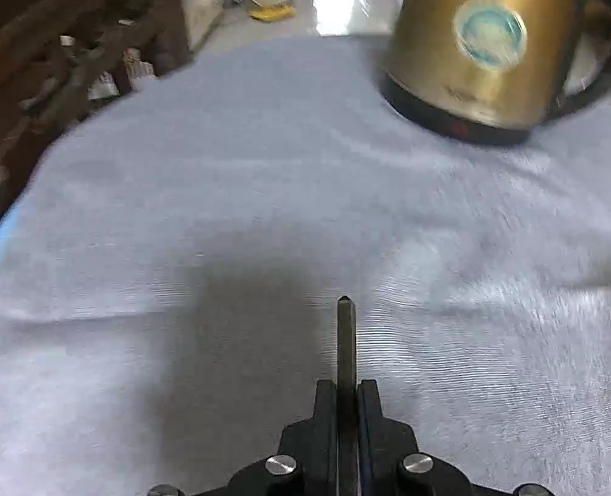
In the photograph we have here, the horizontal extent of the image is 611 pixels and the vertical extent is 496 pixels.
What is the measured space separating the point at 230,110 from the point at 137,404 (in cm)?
26.1

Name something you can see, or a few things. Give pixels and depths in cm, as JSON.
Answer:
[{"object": "brass-coloured electric kettle", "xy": [489, 27], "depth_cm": 22.6}, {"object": "table", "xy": [218, 218], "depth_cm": 25.1}]

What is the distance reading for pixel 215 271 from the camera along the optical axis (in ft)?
0.741

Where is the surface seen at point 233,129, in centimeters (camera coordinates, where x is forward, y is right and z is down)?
(31.1, -6.3, -10.3)

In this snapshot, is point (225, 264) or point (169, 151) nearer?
point (225, 264)

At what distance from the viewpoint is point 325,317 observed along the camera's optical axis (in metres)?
0.207

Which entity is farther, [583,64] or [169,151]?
[583,64]

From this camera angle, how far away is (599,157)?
1.030 ft

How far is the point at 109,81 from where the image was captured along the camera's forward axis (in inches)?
16.27

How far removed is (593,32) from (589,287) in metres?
4.725

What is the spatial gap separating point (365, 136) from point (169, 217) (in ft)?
0.552

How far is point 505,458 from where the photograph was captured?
155mm

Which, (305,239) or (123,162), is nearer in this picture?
(305,239)

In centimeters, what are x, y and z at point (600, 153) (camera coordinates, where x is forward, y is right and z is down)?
(31.9, 32.4, -12.0)

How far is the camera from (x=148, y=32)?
48.8cm

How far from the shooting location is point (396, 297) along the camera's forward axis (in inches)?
8.40

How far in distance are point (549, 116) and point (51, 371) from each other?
18.26 inches

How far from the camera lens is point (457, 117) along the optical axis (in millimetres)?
291
